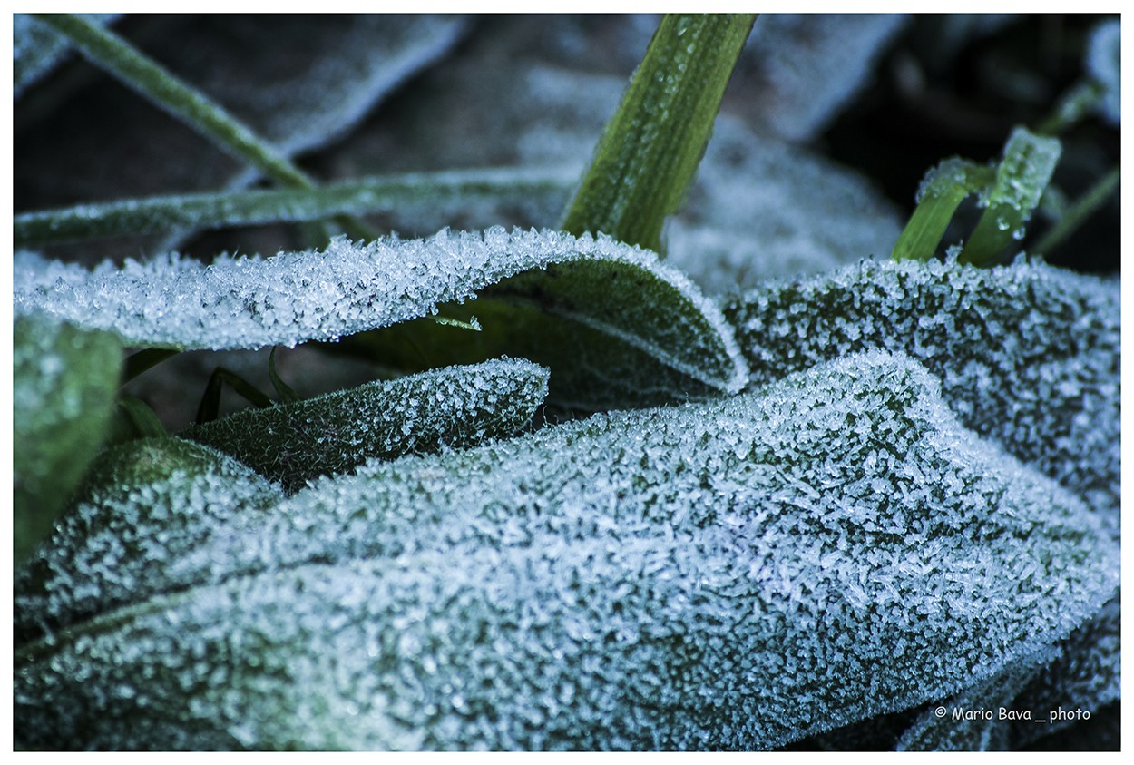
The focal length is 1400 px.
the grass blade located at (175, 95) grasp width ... 3mm
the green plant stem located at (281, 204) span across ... 2mm
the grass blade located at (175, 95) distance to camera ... 117mm
